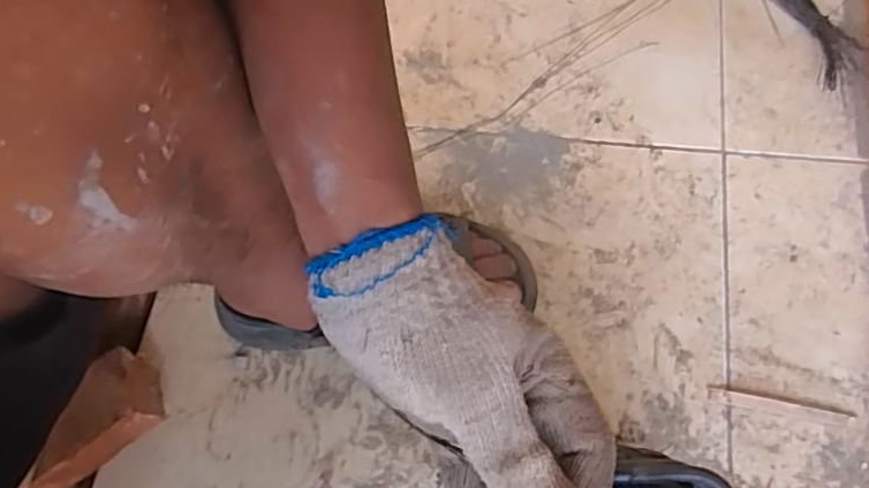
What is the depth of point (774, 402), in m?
0.531
